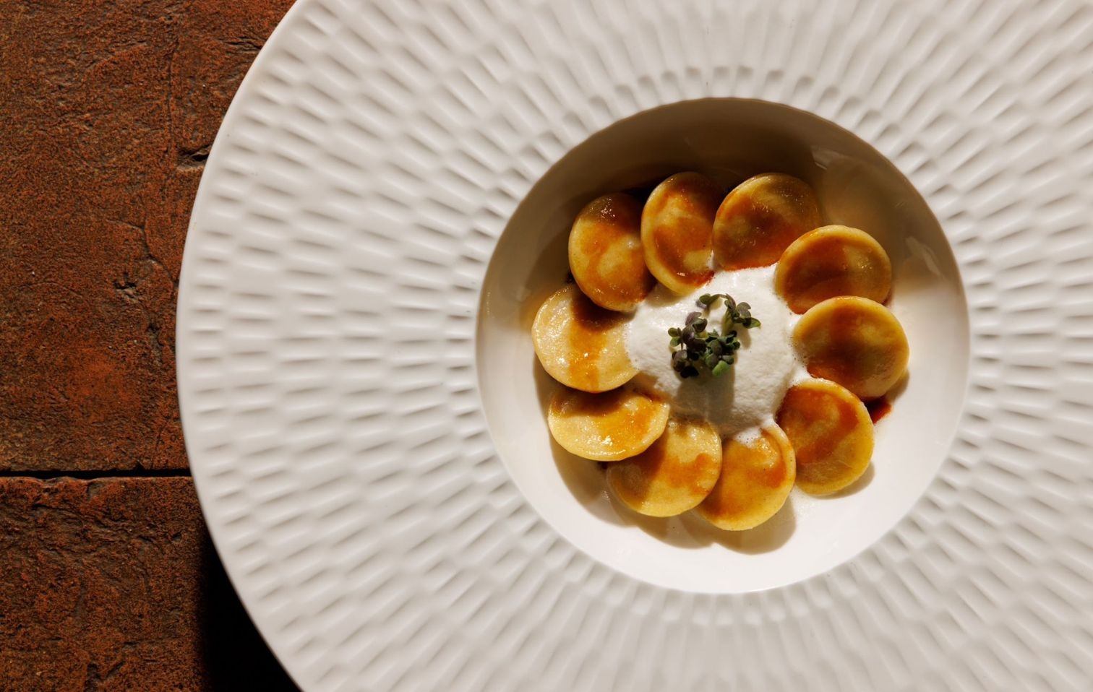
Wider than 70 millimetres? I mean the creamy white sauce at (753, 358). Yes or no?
No

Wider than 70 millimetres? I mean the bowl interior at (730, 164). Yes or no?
Yes

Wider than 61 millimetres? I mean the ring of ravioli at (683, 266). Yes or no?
Yes

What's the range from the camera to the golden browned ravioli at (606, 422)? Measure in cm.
Somewhere near 24.8 centimetres.

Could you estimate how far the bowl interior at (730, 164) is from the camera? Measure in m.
Approximately 0.255 metres.

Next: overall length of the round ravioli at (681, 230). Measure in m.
It comes to about 0.033 metres.

